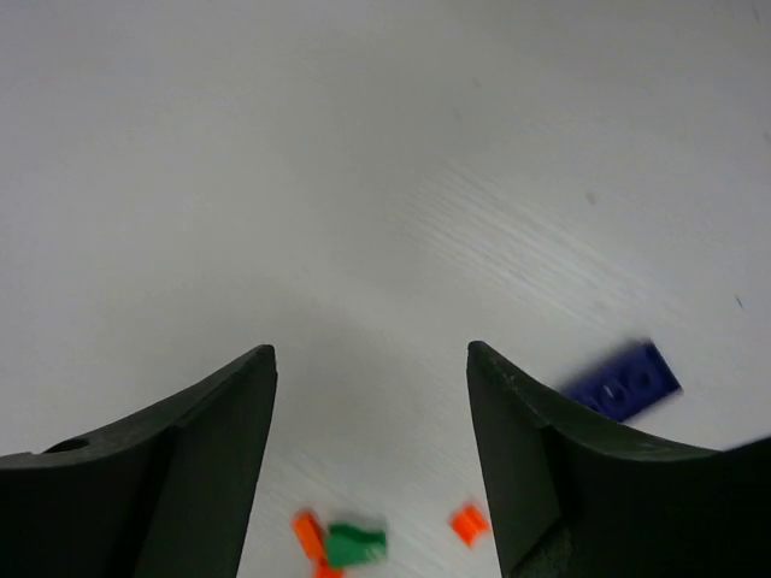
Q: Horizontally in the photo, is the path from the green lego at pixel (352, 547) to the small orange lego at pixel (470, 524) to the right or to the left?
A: right
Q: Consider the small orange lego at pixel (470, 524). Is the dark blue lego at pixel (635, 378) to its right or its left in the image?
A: right
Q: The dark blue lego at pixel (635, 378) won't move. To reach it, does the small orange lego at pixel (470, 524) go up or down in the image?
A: up
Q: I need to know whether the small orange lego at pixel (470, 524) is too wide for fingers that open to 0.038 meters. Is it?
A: no
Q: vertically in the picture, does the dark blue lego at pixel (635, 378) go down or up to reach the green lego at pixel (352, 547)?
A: down
